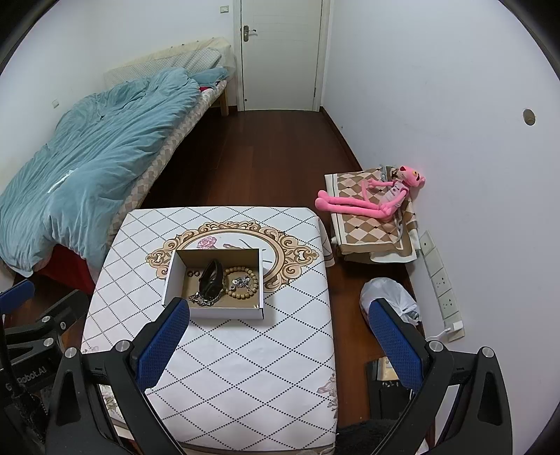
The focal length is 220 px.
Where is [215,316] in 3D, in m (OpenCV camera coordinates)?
(-0.119, 0.148, 0.375)

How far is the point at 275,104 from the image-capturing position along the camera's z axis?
2.114 m

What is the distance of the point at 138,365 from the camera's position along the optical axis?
0.057 metres

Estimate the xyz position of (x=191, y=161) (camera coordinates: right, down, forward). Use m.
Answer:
(-0.660, -0.579, 1.482)

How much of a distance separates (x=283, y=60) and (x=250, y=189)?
1.605 metres

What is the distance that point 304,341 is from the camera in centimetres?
36.8

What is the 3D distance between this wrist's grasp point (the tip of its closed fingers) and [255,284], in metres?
0.313

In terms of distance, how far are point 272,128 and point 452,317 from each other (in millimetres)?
1980

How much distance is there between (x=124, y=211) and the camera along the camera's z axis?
576 millimetres

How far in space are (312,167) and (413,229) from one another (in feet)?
2.894

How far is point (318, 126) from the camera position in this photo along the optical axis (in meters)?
1.928

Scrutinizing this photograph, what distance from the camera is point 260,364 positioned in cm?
34.0

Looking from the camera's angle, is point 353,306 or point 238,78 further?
point 238,78

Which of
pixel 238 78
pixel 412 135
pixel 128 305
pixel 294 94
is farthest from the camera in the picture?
pixel 294 94

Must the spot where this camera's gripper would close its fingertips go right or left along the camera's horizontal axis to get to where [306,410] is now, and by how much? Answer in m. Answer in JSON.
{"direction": "right", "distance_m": 0.048}

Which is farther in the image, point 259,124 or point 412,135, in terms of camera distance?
point 259,124

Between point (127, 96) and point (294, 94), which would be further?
point (294, 94)

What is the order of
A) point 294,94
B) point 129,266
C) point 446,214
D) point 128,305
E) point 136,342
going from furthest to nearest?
1. point 294,94
2. point 446,214
3. point 129,266
4. point 128,305
5. point 136,342

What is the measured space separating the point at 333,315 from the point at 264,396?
23.27 inches

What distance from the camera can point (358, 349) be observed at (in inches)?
29.13

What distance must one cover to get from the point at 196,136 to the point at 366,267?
179.3 centimetres

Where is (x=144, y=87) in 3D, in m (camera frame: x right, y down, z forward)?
(-1.154, -1.288, 1.239)

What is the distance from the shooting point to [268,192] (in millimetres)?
1282

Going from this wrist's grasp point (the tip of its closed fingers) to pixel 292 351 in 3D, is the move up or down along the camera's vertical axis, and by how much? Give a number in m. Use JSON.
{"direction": "down", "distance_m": 0.172}

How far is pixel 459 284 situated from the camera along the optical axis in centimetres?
52.4

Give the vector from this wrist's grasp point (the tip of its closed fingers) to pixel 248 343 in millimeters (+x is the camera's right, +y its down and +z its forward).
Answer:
(-57, 158, 235)

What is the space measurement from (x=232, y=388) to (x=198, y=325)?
0.462 ft
